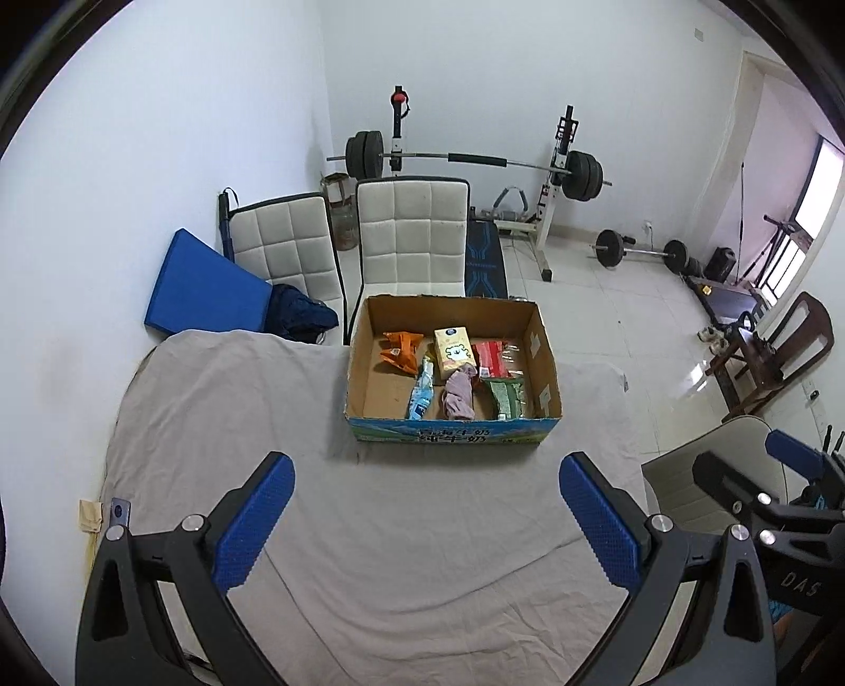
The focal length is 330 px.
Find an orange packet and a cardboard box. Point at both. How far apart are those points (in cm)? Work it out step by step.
Orange packet: at (400, 355), depth ~ 59.5 cm
Cardboard box: at (379, 389), depth ~ 59.9 cm
Gap in the image plane ~ 7.4 cm
Depth gap = 59.9 - 59.5 = 0.4 cm
Straight-line distance = sqrt(gap in the image plane**2 + depth gap**2) = sqrt(7.4**2 + 0.4**2) = 7.4 cm
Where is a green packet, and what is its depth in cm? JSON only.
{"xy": [508, 391], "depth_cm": 54.8}
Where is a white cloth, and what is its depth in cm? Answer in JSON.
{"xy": [406, 563], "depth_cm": 42.0}
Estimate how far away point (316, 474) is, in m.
0.500
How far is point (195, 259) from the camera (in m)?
0.721
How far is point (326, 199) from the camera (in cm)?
94.0
